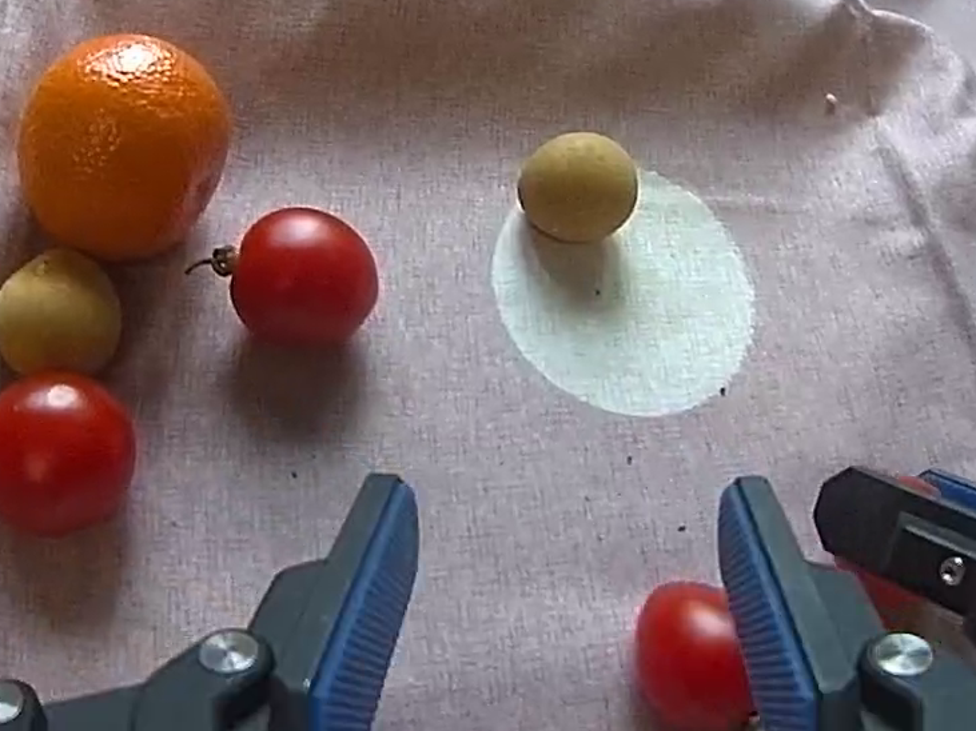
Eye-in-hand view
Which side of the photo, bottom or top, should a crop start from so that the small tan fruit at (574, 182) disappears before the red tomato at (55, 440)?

top

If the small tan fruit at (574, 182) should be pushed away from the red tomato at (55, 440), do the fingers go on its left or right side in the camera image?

left

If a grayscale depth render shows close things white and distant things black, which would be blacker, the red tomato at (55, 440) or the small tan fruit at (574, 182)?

the small tan fruit

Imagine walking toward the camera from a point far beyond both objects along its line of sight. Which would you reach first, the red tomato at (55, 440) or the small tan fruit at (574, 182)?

the small tan fruit

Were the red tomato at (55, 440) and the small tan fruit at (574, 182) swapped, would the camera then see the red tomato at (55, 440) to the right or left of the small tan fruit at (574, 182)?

right

